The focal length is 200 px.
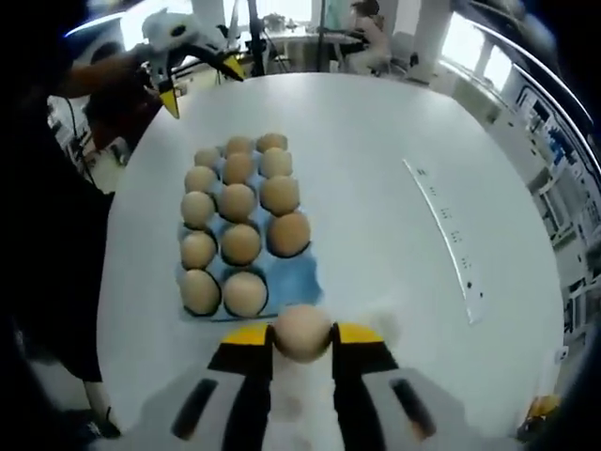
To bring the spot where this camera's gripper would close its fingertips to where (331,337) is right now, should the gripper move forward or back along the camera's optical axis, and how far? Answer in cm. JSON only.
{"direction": "back", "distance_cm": 2.6}

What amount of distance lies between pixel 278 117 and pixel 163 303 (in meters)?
0.363

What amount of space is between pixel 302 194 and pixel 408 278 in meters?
0.168

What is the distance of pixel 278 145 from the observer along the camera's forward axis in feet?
0.766

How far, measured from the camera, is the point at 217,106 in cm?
37.1

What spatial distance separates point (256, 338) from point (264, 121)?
0.362 meters

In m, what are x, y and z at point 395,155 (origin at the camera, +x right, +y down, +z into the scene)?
(0.162, -0.133, 0.301)

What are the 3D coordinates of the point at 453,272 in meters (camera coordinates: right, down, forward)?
(0.202, 0.056, 0.206)

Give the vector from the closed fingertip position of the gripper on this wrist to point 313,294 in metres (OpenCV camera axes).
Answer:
(-0.002, 0.001, 0.044)

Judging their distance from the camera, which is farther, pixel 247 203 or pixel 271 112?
pixel 271 112

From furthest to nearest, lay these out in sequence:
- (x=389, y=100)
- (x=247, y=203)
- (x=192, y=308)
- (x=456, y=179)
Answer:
(x=389, y=100) → (x=456, y=179) → (x=247, y=203) → (x=192, y=308)

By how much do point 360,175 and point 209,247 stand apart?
8.68 inches

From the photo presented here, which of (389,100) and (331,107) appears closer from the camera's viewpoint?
(331,107)

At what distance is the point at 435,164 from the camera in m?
0.301

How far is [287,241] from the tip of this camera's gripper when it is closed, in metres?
0.073

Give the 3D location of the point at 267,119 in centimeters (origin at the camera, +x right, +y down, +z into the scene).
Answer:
(-6.9, -21.6, 33.4)

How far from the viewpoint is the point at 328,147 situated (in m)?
0.298

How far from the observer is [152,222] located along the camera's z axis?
225mm

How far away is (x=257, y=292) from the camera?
0.512ft

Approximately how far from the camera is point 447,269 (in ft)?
0.684

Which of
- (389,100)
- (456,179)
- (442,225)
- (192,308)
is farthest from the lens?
(389,100)

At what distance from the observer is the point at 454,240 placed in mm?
229

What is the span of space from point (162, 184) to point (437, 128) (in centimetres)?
62.7

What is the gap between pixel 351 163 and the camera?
11.07 inches

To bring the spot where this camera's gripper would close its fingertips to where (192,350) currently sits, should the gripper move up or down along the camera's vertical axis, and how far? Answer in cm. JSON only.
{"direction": "down", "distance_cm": 5.9}

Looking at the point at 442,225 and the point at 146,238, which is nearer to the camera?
the point at 146,238

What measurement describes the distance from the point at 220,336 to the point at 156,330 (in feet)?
0.326
